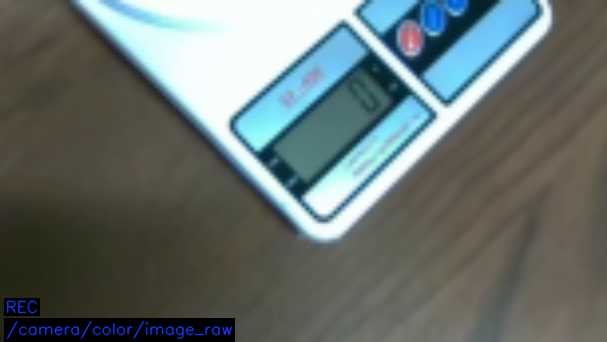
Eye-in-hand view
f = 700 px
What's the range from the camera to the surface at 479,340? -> Maybe 27.1 cm.
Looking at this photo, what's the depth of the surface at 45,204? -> 27.5 cm, roughly.
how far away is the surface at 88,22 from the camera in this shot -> Looks like 30.4 cm.
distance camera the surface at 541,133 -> The camera is 30.4 cm from the surface at 541,133.
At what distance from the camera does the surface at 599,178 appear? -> About 29.9 cm from the camera.
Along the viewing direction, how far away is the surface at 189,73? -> It's about 27.7 cm away.
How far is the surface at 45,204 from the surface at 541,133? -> Best guess: 21.0 cm.
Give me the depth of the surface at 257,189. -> The camera is 27.5 cm from the surface at 257,189.
